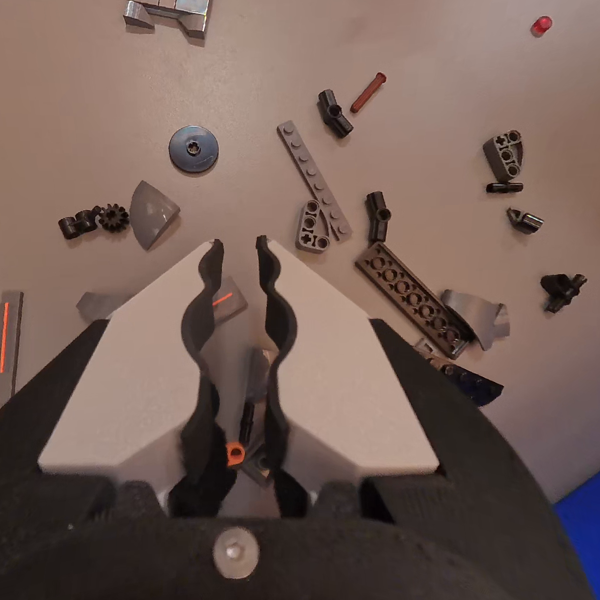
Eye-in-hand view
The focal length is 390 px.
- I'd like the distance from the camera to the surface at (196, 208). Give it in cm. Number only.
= 18.1
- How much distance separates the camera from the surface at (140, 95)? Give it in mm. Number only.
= 179
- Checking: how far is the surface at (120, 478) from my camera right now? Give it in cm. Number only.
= 6.0
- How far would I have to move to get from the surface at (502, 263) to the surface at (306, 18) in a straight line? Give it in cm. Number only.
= 16.1
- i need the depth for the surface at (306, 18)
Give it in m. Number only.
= 0.202
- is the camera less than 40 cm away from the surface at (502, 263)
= yes
